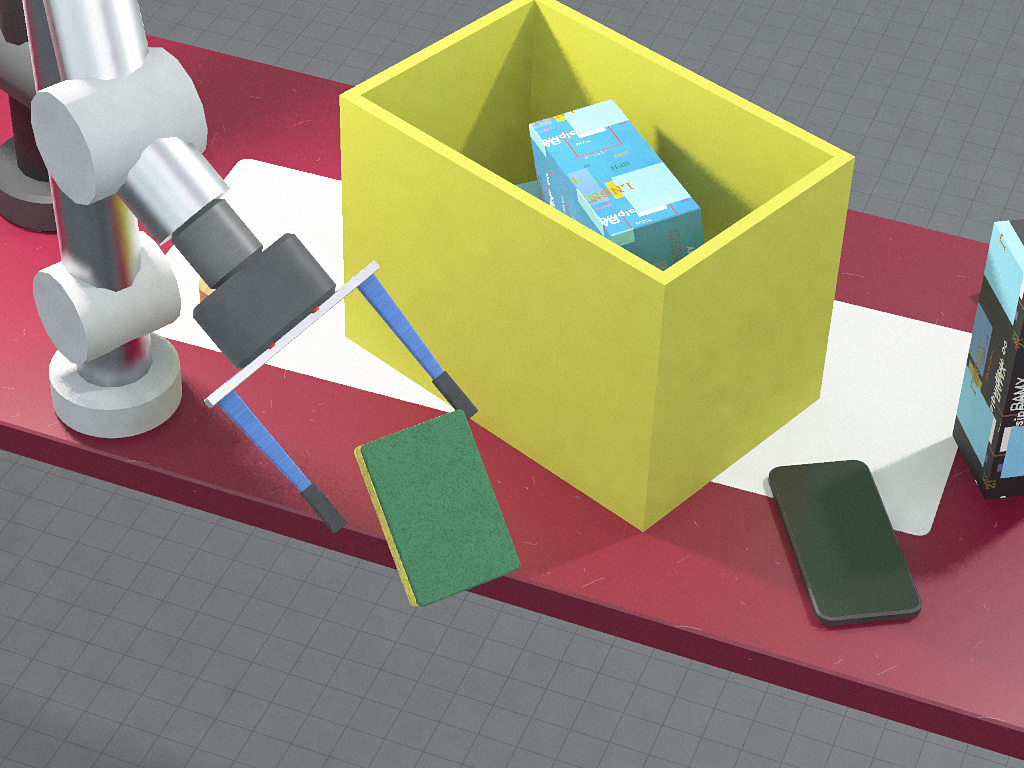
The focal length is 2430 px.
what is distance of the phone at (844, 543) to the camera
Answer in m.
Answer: 1.68
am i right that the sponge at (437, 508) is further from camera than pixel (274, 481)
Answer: No.
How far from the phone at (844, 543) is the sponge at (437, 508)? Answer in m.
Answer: 0.36
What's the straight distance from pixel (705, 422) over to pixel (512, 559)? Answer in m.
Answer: 0.27
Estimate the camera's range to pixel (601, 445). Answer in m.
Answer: 1.68
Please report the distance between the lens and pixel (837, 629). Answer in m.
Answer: 1.63
